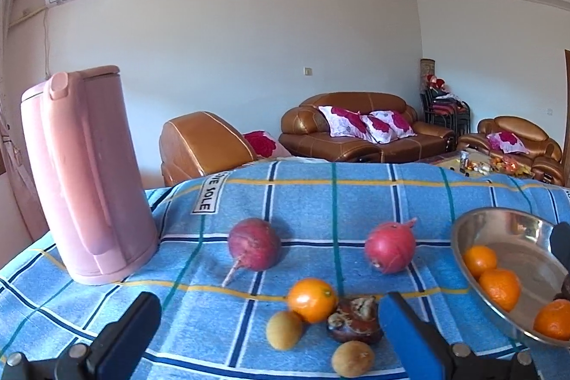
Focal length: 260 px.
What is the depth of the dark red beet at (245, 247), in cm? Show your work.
True size ≈ 4.8 cm
Opposite edges: (236, 223), (255, 271)
Apparent size = √((255 - 236)² + (271 - 223)²) = 52 px
Distance = focal length × true size / apparent size = 260 × 4.8 / 52 = 24.0 cm
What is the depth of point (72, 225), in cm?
21.4
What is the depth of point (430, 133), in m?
2.72
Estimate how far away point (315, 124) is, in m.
2.32
